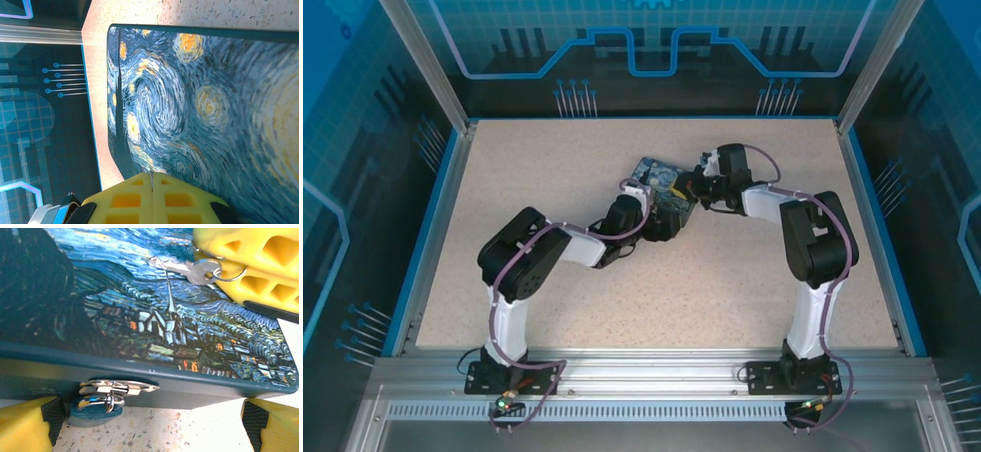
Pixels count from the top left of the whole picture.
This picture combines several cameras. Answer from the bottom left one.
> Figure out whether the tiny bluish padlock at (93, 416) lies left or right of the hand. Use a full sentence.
The tiny bluish padlock at (93, 416) is positioned to the gripper's left.
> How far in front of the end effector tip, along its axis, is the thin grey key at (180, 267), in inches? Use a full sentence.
Looking down the gripper's axis, the fingertips are behind the thin grey key at (180, 267) by 0.5 inches.
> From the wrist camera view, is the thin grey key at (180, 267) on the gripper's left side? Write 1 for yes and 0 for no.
0
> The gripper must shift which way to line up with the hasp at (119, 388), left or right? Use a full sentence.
The lateral correction needed for the hasp at (119, 388) is to the left.
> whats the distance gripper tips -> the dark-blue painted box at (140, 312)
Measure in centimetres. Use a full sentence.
The Euclidean distance from the gripper fingertips to the dark-blue painted box at (140, 312) is 5.5 centimetres.
